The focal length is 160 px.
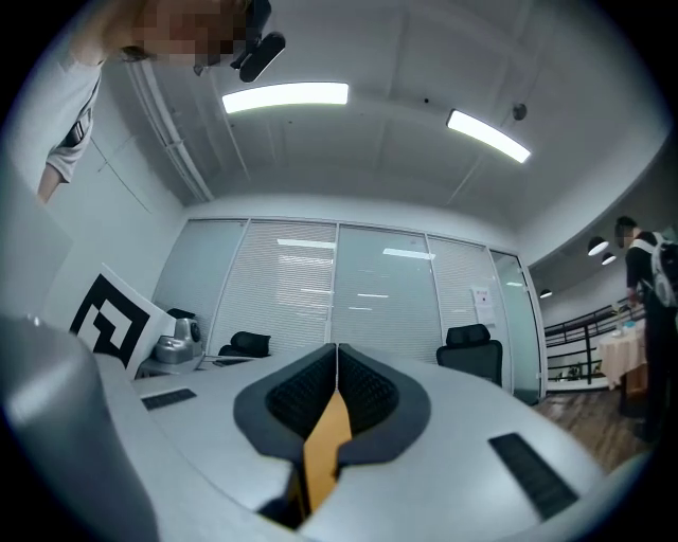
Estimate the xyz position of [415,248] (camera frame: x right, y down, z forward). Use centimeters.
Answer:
(85.2, -22.0, 176.0)

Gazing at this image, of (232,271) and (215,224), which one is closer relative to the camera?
(232,271)

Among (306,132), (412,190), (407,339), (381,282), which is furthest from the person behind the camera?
(412,190)

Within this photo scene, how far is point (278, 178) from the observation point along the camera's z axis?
84.50 inches

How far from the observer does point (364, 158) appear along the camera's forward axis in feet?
7.20

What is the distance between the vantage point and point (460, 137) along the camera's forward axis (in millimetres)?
1616

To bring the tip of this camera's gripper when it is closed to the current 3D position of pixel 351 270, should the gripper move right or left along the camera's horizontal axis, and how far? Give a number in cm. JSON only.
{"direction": "right", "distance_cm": 9.3}

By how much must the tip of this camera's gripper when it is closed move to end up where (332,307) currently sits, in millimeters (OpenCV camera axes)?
(-84, 304, 1279)

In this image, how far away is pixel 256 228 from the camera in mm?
1720

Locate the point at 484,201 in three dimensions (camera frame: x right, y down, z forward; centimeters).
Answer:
(276.4, -127.5, 237.5)

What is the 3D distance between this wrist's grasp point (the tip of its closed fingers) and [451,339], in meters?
1.38

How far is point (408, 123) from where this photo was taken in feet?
5.41

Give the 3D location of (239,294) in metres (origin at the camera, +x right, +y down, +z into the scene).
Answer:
(-0.972, 0.263, 1.358)

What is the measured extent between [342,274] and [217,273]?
1309mm

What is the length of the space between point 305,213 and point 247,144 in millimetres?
1639

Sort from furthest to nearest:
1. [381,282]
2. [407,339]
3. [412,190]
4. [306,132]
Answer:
[412,190], [306,132], [381,282], [407,339]

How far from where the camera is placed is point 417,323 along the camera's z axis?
1.37 m

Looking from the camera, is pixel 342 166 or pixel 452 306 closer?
pixel 452 306

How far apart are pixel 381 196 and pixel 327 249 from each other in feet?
3.82

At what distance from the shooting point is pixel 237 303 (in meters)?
1.32

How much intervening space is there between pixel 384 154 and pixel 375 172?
33.0cm

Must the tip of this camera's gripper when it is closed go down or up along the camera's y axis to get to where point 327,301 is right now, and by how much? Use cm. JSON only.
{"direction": "down", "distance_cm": 25.3}

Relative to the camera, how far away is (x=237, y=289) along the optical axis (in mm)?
1380

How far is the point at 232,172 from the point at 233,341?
104.24 inches

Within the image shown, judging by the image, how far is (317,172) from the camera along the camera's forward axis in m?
2.26

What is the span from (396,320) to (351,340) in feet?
1.49

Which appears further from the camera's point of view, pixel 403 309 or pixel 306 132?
pixel 306 132
